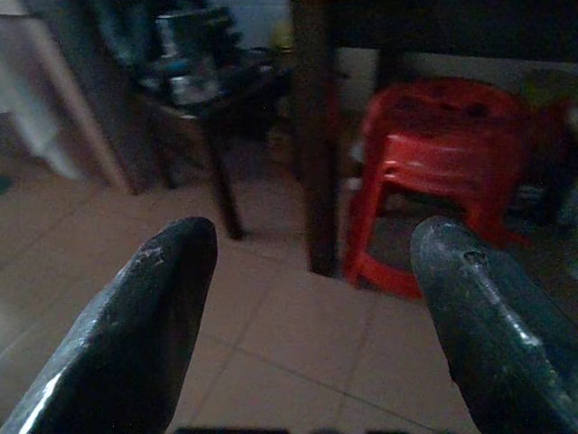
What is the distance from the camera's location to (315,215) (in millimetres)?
825

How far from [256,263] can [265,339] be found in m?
0.211

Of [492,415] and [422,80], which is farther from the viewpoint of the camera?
[422,80]

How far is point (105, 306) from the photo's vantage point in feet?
0.201

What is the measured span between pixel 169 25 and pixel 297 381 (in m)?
0.814

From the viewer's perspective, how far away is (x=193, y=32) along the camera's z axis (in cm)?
81.9

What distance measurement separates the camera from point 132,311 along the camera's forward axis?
6.1 cm

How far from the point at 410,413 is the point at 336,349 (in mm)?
190

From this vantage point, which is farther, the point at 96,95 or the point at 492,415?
the point at 96,95

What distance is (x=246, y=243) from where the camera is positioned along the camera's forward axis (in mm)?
1027

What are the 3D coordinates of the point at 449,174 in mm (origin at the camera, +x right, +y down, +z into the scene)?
(267, -72, 611)

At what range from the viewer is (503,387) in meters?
0.061

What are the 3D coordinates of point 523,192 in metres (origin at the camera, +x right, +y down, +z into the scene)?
(0.619, -0.069, 0.960)

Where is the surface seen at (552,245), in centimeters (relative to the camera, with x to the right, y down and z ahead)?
(67.4, 7.0, 92.9)

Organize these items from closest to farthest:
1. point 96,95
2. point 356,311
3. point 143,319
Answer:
1. point 143,319
2. point 356,311
3. point 96,95

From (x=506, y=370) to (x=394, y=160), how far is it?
0.617 metres

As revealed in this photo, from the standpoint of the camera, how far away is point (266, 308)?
34.89 inches

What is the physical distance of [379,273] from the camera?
2.690 feet

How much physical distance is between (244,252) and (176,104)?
1.367ft

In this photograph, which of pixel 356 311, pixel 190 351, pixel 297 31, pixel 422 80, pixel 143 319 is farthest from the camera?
pixel 356 311

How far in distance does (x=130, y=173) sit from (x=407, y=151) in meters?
0.915

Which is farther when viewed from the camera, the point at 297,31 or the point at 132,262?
the point at 297,31

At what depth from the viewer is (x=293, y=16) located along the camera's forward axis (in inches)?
21.04
